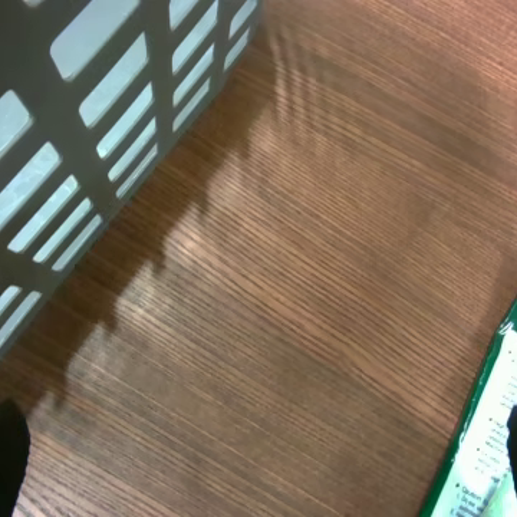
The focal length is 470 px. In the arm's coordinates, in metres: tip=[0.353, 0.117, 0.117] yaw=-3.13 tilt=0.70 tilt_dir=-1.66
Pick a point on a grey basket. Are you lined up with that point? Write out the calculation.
Grey basket: at (45, 78)
Where the gripper would land if it went straight down: (245, 396)
Error right in the picture ≈ -0.046 m
Error up in the picture ≈ 0.066 m
Picture right, in the arm's axes = (cos(yaw), sin(yaw)) = (cos(-3.13), sin(-3.13)) = (-1.000, -0.012)
Picture up, in the arm's axes = (-sin(yaw), cos(yaw)) = (0.012, -1.000)
Move = error right · picture right + error up · picture up = -0.046 · (-1.000, -0.012) + 0.066 · (0.012, -1.000) = (0.047, -0.065) m
New position = tip + move = (0.353, 0.117) + (0.047, -0.065) = (0.400, 0.052) m
Distance to move = √(0.047² + (-0.065)²) = 0.080 m
Lined up (within 0.02 m)? 0.080 ≥ 0.02, so no
